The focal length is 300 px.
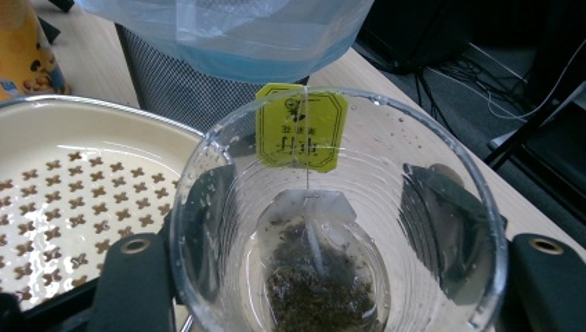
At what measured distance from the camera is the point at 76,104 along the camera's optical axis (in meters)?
0.169

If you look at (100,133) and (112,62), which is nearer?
(100,133)

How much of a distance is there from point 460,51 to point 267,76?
2.286 m

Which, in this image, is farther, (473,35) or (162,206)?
(473,35)

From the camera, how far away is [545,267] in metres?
0.060

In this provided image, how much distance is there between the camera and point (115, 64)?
0.388 m

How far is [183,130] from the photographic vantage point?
0.570 feet

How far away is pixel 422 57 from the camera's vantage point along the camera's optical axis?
1743mm

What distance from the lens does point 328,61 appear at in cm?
25.5

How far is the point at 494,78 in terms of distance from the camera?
2051 millimetres

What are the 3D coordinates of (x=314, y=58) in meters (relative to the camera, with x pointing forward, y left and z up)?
(0.232, -0.018, 0.084)

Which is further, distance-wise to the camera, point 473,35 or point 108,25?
point 473,35

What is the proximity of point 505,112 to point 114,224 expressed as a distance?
7.425 feet

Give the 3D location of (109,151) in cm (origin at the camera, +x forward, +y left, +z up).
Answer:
(18.1, 11.0, 0.9)

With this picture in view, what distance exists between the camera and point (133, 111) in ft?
0.568

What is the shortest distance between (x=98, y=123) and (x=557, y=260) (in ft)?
0.681

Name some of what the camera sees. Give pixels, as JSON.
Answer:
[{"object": "wet tea bag", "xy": [314, 277]}, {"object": "cup", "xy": [416, 139]}]
